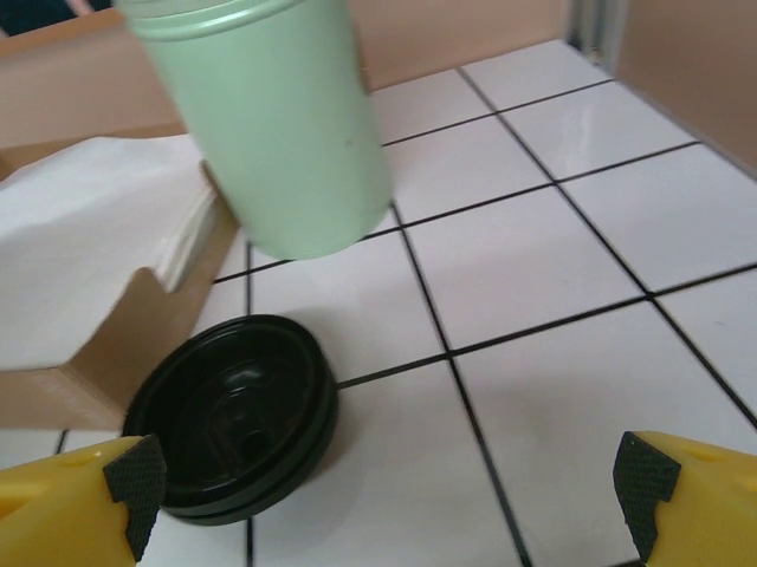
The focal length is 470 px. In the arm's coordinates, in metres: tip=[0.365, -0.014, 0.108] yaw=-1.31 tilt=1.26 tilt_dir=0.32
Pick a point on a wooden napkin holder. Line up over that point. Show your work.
Wooden napkin holder: pixel (142, 336)
Spot straight below the gripper: below the picture
Gap right in the picture ≈ -0.131 m
Gap up in the picture ≈ 0.102 m
Picture right, in the arm's axes = (cos(yaw), sin(yaw)) = (cos(-1.31), sin(-1.31)) = (0.258, -0.966)
Picture up, in the arm's axes = (-sin(yaw), cos(yaw)) = (0.966, 0.258)
Move = gap right × picture right + gap up × picture up = -0.131 × (0.258, -0.966) + 0.102 × (0.966, 0.258) = (0.065, 0.153) m
Target = tip + move = (0.365, -0.014) + (0.065, 0.153) = (0.430, 0.139) m
Length of the move = √(0.065² + 0.153²) = 0.166 m
Lined up before moving (within 0.02 m)? 0.166 ≥ 0.02, so no
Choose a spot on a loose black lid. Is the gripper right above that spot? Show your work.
Loose black lid: pixel (233, 414)
Spot straight below the gripper: below the picture
Gap right in the picture ≈ -0.082 m
Gap up in the picture ≈ 0.064 m
Picture right, in the arm's axes = (cos(yaw), sin(yaw)) = (cos(-1.31), sin(-1.31)) = (0.258, -0.966)
Picture up, in the arm's axes = (-sin(yaw), cos(yaw)) = (0.966, 0.258)
Move = gap right × picture right + gap up × picture up = -0.082 × (0.258, -0.966) + 0.064 × (0.966, 0.258) = (0.041, 0.096) m
Target = tip + move = (0.365, -0.014) + (0.041, 0.096) = (0.406, 0.082) m
Length of the move = √(0.041² + 0.096²) = 0.104 m
Lined up (within 0.02 m)? 0.104 ≥ 0.02, so no
